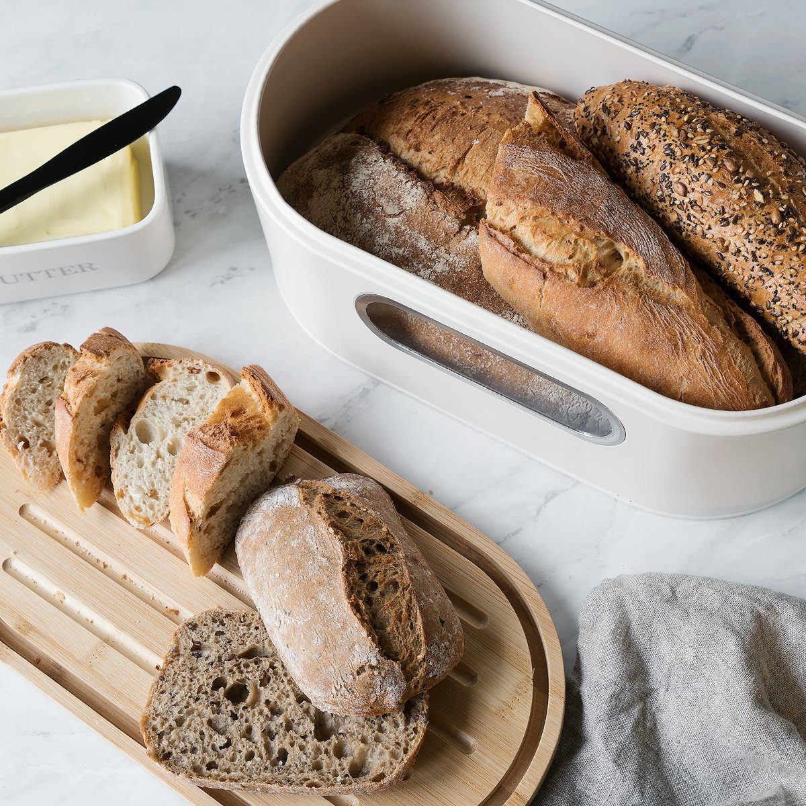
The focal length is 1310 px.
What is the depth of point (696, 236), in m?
0.616
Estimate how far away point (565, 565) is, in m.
0.677
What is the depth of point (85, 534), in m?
0.668
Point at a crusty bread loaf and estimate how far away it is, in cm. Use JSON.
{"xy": [605, 275], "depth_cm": 59.6}
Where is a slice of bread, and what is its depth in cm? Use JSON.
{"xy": [263, 719], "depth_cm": 62.0}
